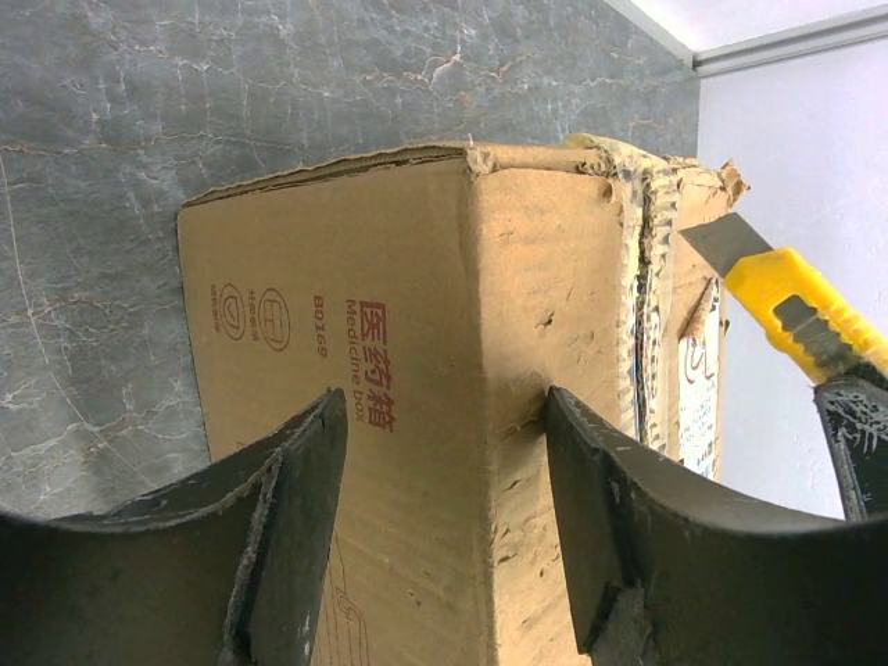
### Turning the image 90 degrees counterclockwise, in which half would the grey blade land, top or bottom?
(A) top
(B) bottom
A

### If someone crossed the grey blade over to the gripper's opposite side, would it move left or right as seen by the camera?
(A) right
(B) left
B

